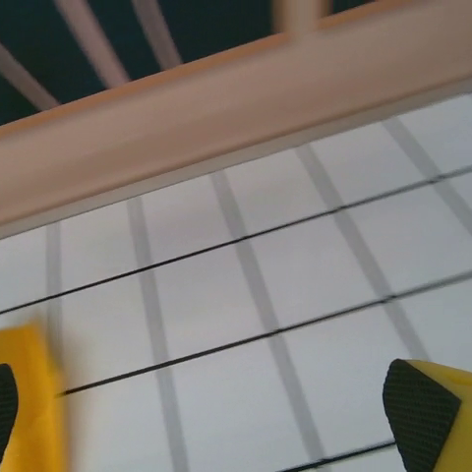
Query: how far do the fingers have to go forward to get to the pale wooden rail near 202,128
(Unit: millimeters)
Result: about 377 mm
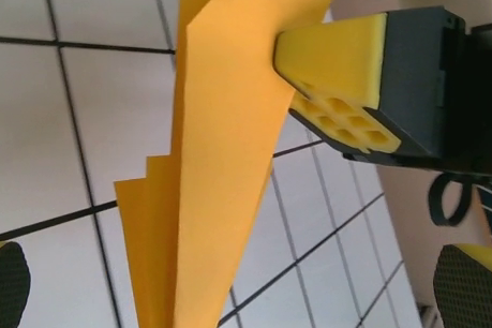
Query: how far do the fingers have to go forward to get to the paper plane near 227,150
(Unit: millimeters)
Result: about 47 mm
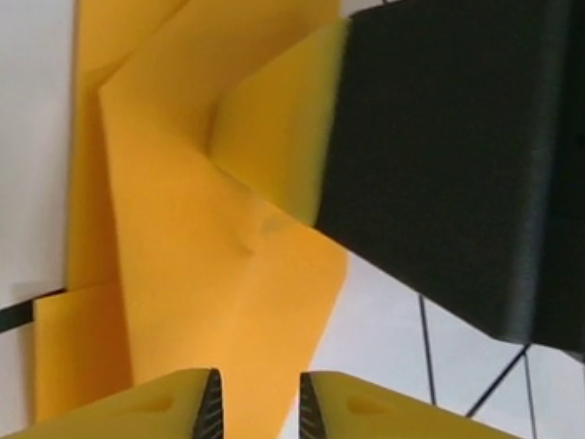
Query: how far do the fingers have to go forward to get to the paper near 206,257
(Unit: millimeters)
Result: about 52 mm
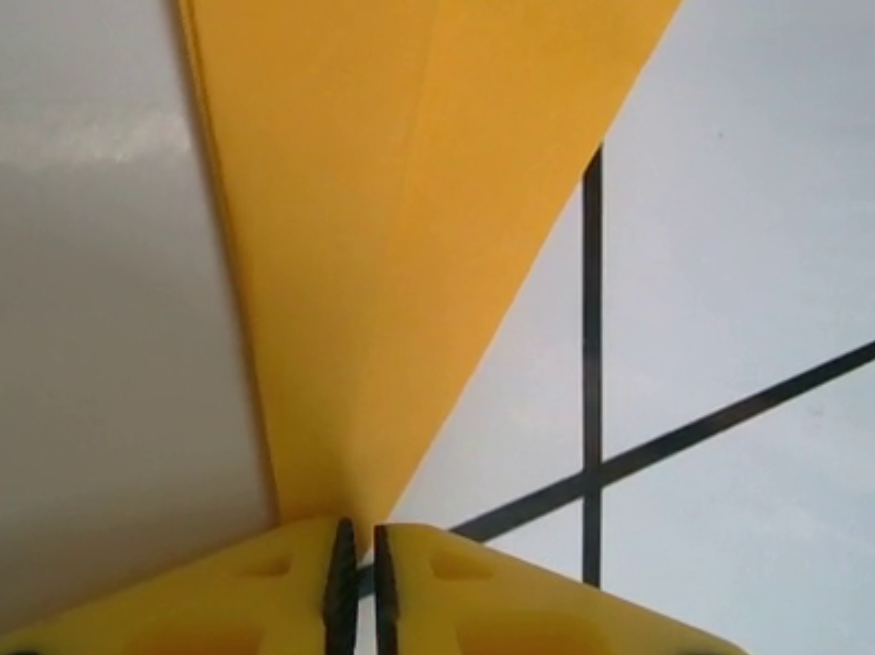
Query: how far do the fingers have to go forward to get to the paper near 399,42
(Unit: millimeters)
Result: about 21 mm
